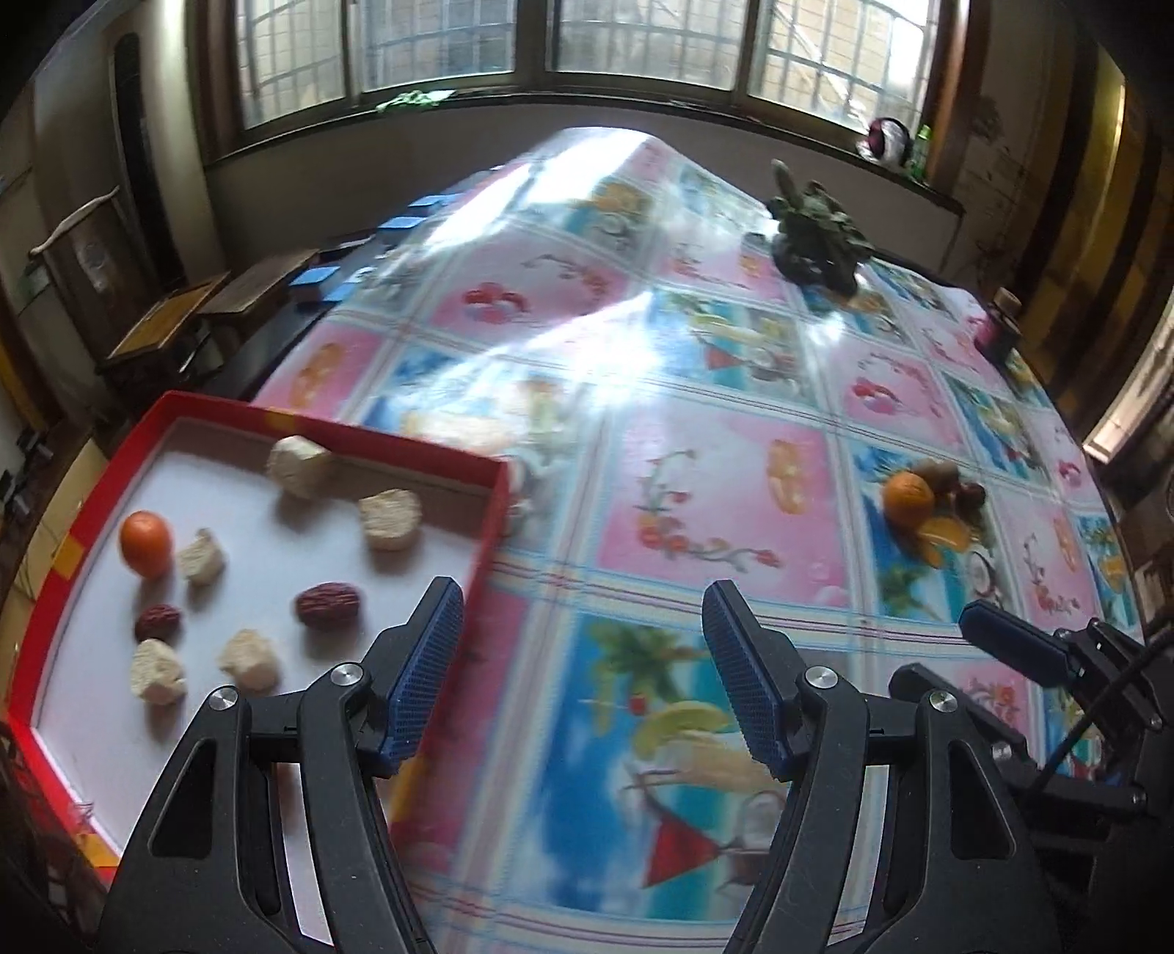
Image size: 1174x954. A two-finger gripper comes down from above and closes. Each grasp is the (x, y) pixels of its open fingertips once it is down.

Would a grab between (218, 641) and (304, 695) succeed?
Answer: Yes

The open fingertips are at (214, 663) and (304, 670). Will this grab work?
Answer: Yes

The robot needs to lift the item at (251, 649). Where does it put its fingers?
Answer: [[236, 712], [279, 619]]

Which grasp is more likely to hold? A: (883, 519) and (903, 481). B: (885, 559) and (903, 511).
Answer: A

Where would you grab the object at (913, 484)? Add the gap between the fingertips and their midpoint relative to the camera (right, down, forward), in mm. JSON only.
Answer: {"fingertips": [[889, 458], [913, 558]], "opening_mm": 75, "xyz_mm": [190, 15, 220]}

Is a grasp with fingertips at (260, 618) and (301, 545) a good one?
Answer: No

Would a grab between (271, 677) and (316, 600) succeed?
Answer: No

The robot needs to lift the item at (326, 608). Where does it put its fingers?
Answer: [[329, 572], [341, 655]]

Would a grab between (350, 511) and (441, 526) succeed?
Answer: Yes

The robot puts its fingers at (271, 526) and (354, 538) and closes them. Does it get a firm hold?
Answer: No

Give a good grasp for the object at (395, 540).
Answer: [[343, 525], [444, 528]]

